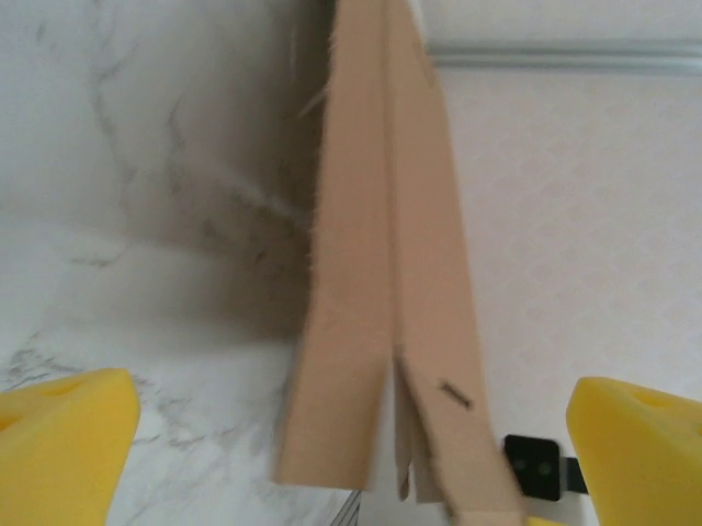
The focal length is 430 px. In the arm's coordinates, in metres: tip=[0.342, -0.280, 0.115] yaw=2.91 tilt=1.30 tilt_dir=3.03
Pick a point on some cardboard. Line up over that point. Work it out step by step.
Cardboard: pixel (373, 318)
Spot straight below the gripper: (10, 323)
Gap right in the picture ≈ 0.056 m
Gap up in the picture ≈ -0.014 m
Picture right, in the arm's axes = (cos(yaw), sin(yaw)) = (cos(2.91), sin(2.91)) = (-0.973, 0.230)
Picture up, in the arm's axes = (-sin(yaw), cos(yaw)) = (-0.230, -0.973)
Move = gap right × picture right + gap up × picture up = 0.056 × (-0.973, 0.230) + (-0.014) × (-0.230, -0.973) = (-0.051, 0.027) m
Target = tip + move = (0.342, -0.280) + (-0.051, 0.027) = (0.291, -0.253) m
Distance to move = √((-0.051)² + 0.027²) = 0.058 m
Lined up before the move (within 0.02 m)? 0.058 ≥ 0.02, so no
